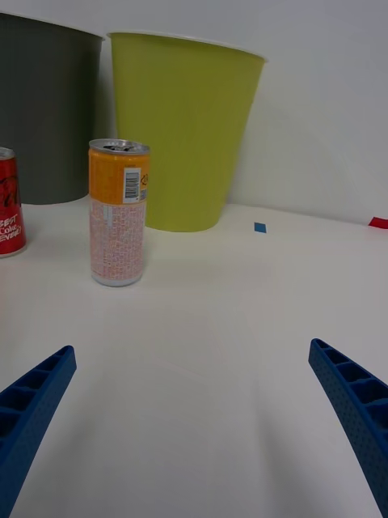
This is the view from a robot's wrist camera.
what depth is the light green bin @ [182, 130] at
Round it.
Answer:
38cm
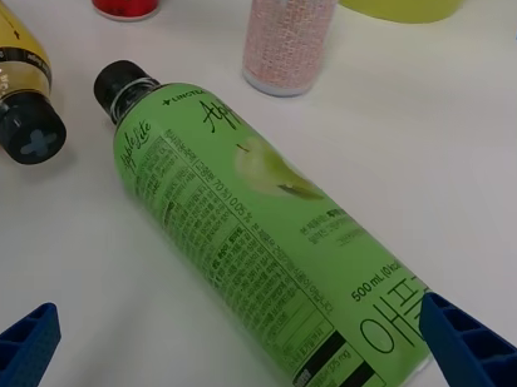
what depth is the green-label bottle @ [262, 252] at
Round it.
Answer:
18cm
